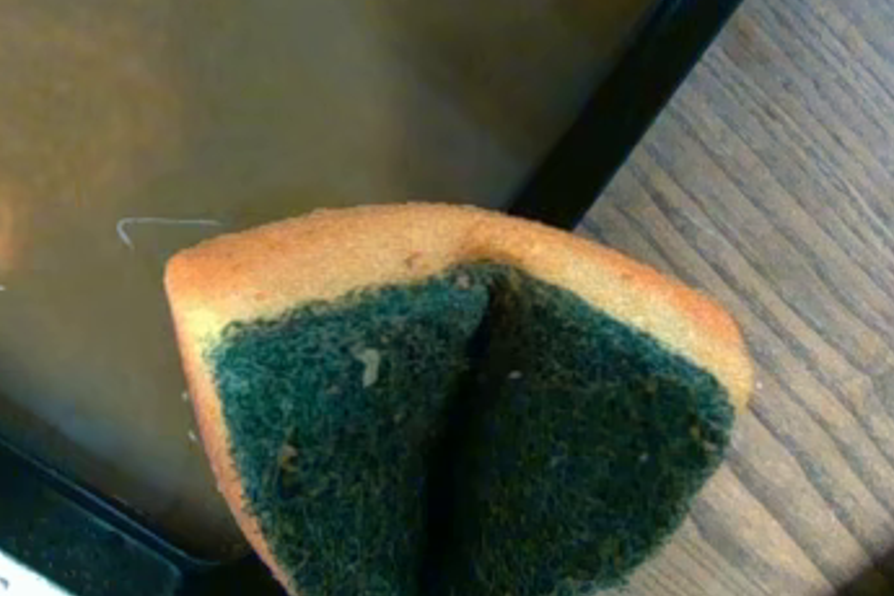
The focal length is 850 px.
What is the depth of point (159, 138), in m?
0.210
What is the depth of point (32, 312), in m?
0.211
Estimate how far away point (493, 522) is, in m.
0.074
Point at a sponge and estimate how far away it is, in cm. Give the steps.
Location: (467, 384)
Edge pixels: (340, 213), (597, 586)
Apparent size = sqrt((597 - 340)^2 + (586 - 213)^2) = 453 px
Actual size ≈ 4.1 cm
Depth = focal length * actual size / apparent size = 850 * 4.1 / 453 = 7.7 cm
